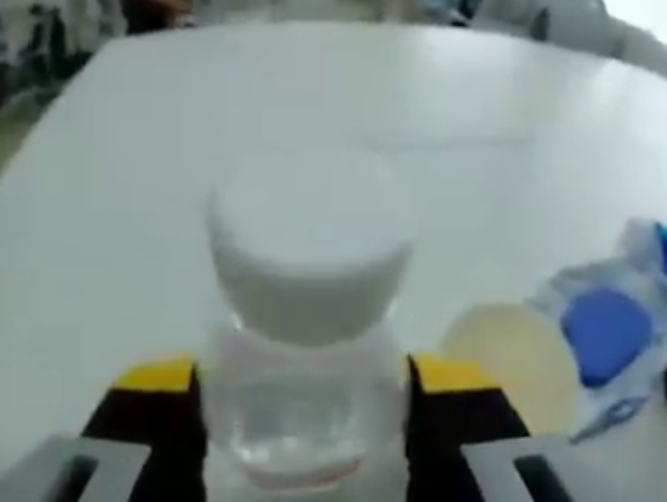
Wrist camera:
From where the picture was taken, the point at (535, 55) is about 810 mm away.
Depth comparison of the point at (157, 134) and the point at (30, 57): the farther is the point at (30, 57).
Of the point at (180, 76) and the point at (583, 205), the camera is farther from the point at (180, 76).
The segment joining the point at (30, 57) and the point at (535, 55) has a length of 2737 mm.
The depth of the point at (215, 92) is 456 mm.
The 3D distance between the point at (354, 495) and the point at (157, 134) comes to 394 mm.
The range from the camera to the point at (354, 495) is 165 mm.
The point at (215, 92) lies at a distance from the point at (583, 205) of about 488 mm.
